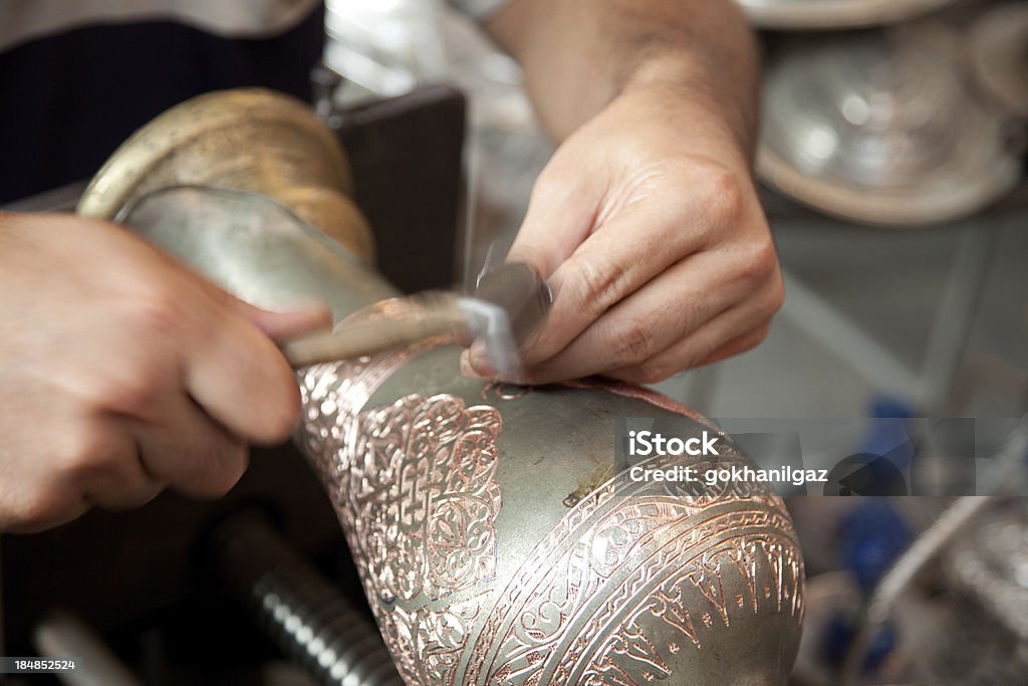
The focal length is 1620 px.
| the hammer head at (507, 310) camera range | 63.1 cm. |
